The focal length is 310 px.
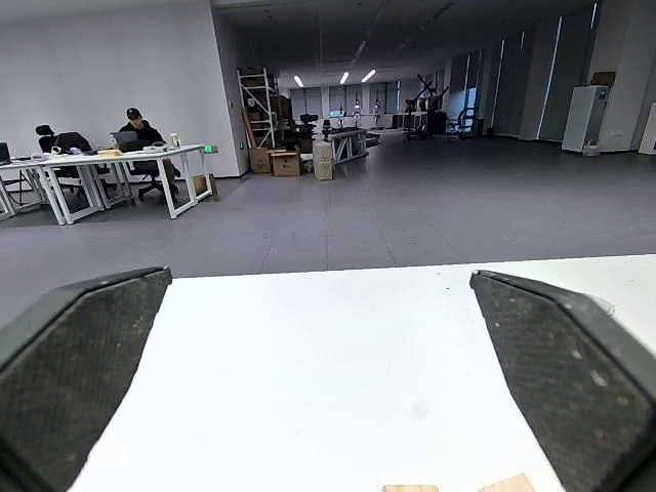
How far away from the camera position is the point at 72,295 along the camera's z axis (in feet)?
0.207

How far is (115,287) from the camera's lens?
0.074 meters

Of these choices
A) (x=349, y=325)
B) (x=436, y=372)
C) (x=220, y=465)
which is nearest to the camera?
(x=220, y=465)

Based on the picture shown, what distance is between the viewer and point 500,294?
0.083 meters

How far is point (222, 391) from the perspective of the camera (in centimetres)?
32.5

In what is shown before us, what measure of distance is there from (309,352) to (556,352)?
328 mm

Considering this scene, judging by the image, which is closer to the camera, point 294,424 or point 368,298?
point 294,424

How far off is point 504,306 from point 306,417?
0.256m

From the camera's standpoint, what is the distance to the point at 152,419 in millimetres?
298

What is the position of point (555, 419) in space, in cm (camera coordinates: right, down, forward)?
(4.5, 3.1, 6.1)

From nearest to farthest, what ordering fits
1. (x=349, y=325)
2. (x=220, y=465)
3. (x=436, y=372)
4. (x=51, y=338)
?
1. (x=51, y=338)
2. (x=220, y=465)
3. (x=436, y=372)
4. (x=349, y=325)

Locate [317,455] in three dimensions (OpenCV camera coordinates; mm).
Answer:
(-9, 160, 257)

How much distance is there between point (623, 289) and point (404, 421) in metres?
0.408

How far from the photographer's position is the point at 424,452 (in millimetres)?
254

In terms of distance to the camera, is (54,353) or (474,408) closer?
(54,353)

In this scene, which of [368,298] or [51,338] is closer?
[51,338]

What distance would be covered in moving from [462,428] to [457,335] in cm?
13.0

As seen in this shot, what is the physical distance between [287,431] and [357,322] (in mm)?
170

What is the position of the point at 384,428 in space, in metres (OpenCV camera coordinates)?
(0.050, 0.147, 0.274)

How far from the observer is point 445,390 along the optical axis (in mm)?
309

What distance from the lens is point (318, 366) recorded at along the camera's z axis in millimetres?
347

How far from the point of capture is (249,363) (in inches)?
14.15

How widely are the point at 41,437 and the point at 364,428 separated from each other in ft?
0.877
